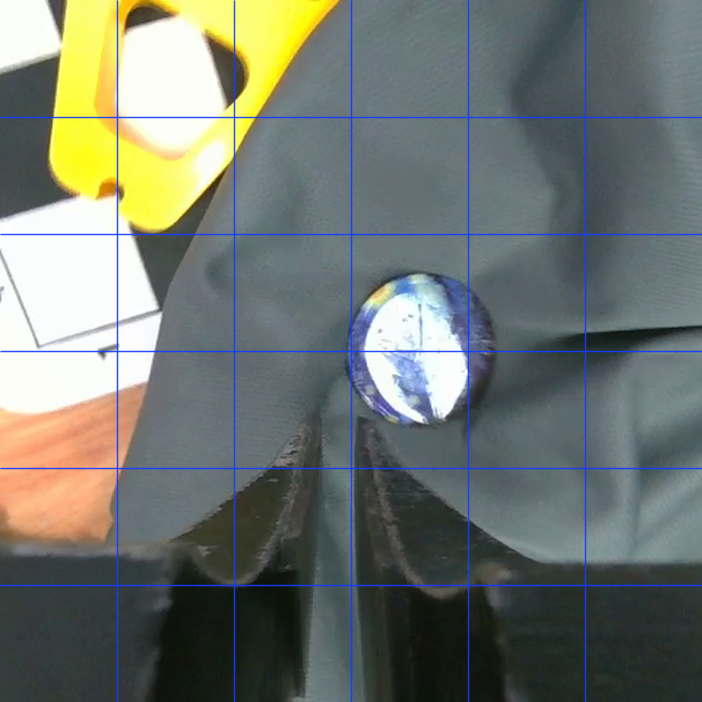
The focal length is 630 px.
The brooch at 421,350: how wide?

Roughly 4.0 cm.

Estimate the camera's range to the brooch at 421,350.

Somewhere near 17.1 cm.

